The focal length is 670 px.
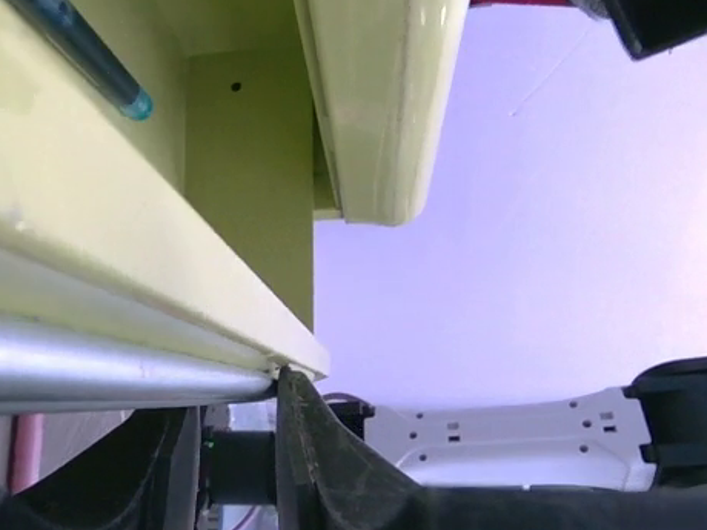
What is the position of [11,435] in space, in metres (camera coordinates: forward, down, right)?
(0.268, 0.075, -0.149)

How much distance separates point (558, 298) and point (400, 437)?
1.301 ft

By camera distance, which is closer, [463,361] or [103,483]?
[103,483]

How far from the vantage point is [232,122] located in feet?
0.880

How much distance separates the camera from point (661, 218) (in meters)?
0.773

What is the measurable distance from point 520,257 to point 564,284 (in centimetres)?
6.7

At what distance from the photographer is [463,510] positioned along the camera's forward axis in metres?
0.034

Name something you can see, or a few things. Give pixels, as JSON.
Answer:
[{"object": "blue pen", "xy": [51, 19]}]

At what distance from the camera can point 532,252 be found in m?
0.801

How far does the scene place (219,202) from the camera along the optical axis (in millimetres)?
261

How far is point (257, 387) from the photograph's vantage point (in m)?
0.134

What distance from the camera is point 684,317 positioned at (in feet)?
2.767

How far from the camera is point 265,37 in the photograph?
0.269 meters

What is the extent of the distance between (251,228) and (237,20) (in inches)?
3.21

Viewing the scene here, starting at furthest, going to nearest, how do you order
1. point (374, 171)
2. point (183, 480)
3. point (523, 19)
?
point (523, 19)
point (374, 171)
point (183, 480)

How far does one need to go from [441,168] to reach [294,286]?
0.515 metres

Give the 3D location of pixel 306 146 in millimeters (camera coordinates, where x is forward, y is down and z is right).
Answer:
(267, -47, -20)

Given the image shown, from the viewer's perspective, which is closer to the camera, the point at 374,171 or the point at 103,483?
the point at 103,483
